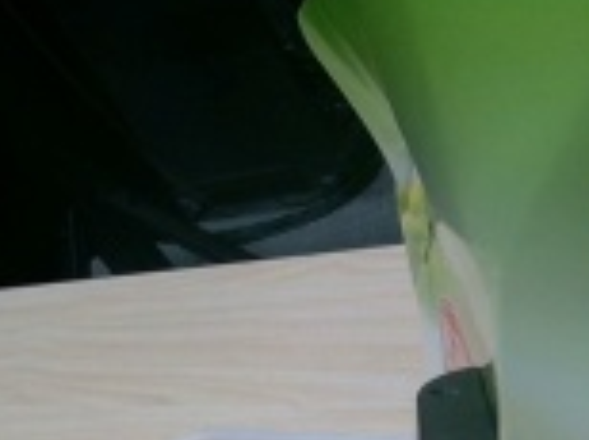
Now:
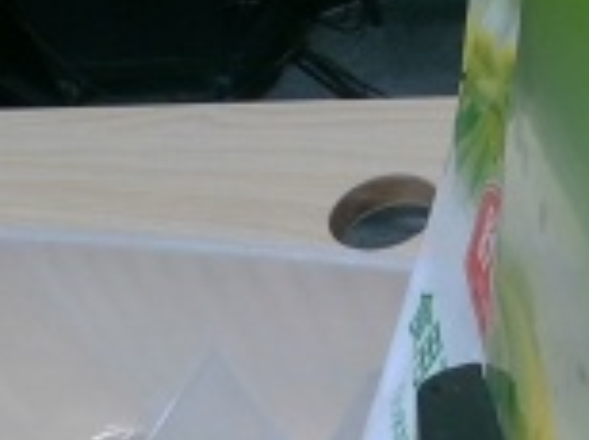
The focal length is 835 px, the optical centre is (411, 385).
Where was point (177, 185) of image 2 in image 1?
[328, 335]
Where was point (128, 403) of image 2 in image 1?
out of view
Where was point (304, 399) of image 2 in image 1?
out of view
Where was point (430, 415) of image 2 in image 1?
on the gripper
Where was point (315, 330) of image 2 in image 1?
out of view
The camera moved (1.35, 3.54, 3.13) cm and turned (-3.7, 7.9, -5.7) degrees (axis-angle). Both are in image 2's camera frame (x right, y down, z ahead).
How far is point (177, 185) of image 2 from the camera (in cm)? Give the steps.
Same point in image 1: (328, 335)
Lens distortion: small
With the camera's turn undone = (328, 335) rotated by (3.7, -7.9, 5.7) degrees = (217, 265)
Shift in y = 265 - 185 = 80 px
Pixels from centre = 265 - 385 = -120 px
Depth = (focal length * move down - pixels from centre * move ahead) / shift = (835 * 3.54 - (-120) * 3.13) / 80 = (2955.9 - (-375.6)) / 80 = 3331.5 / 80 = 41.6 cm
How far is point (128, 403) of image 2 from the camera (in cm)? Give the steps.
Same point in image 1: out of view, so can't triangulate
Depth: about 30.0 cm
